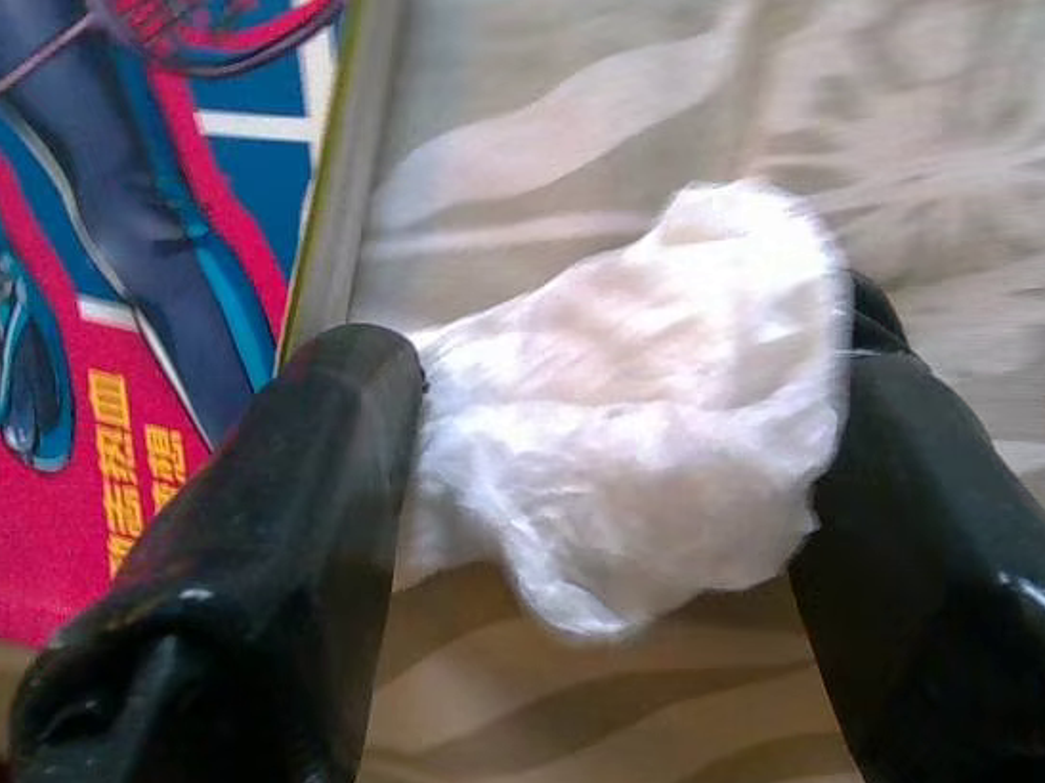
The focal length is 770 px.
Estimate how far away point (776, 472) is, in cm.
6.7
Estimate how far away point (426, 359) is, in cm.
9.8
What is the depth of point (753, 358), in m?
0.075
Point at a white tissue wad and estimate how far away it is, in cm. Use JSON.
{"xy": [633, 421], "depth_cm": 7.6}
